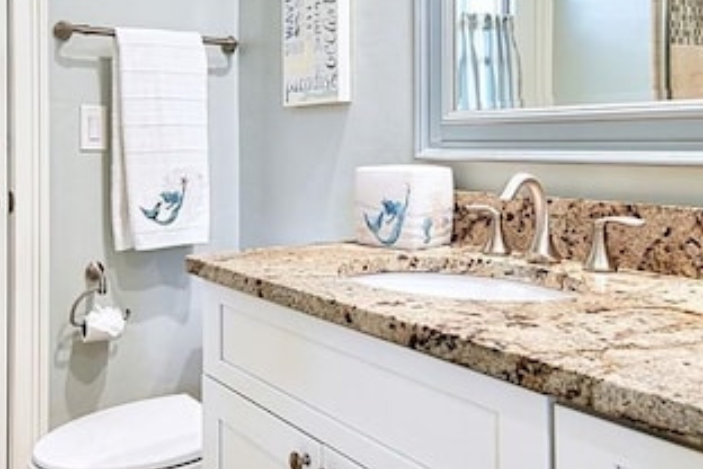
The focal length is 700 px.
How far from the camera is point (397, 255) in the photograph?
1350 millimetres

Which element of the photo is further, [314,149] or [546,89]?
[314,149]

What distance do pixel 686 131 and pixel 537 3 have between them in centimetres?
38

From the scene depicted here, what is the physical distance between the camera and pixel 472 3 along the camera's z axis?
144 centimetres

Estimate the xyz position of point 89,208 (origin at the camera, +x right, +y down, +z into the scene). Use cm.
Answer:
(-71, -7, 182)

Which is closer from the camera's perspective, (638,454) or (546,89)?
(638,454)

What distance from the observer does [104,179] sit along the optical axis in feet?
6.04

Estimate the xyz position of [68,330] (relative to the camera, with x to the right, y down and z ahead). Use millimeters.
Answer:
(-758, 257, 1816)

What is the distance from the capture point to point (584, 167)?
4.19 feet

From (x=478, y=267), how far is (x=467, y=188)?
0.81 feet

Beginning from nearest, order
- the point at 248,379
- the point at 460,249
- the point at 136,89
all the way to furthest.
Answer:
the point at 248,379 → the point at 460,249 → the point at 136,89

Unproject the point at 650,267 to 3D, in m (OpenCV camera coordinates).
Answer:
(0.44, 0.04, 1.18)

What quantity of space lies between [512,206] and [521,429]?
691mm

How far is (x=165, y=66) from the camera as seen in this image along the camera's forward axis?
5.96 feet

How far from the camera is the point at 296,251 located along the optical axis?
1370 mm

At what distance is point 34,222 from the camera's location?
170 cm

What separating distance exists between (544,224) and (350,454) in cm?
54

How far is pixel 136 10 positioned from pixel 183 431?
1.11 meters

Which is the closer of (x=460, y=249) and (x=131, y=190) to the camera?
(x=460, y=249)

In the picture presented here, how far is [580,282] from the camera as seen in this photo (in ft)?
3.66

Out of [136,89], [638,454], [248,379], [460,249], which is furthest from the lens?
[136,89]

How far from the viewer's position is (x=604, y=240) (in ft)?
3.95

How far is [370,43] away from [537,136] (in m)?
0.49
